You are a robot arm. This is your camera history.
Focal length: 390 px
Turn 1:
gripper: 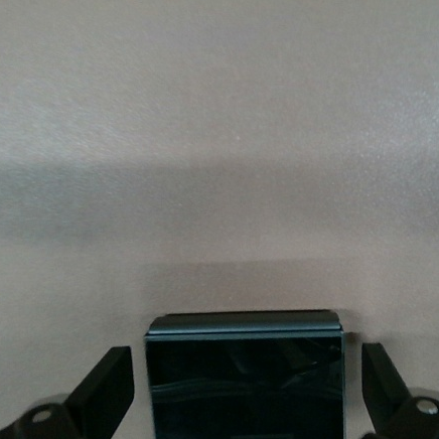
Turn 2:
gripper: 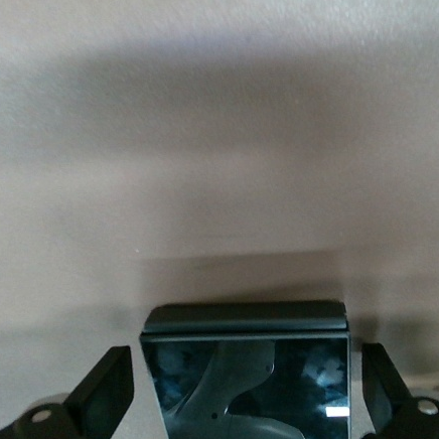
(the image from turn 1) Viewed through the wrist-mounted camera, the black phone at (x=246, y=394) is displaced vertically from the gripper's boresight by 0.1 inches down.
